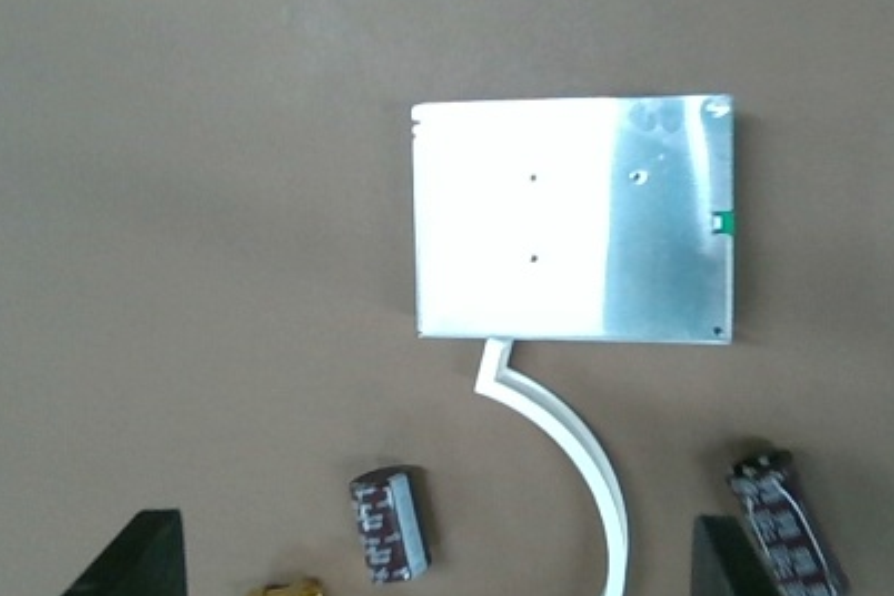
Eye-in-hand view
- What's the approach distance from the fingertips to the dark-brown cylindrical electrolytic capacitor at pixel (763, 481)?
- 18.4 cm
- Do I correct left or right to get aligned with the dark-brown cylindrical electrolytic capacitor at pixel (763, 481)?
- right
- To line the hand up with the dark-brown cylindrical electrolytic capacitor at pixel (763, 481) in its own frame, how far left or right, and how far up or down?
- right by 12.1 cm, down by 5.5 cm
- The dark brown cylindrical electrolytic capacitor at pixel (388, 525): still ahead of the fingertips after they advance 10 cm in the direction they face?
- yes
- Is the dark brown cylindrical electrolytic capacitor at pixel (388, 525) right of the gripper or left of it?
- left
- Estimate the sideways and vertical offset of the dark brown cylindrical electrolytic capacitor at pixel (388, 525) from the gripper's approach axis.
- left by 3.7 cm, down by 9.0 cm
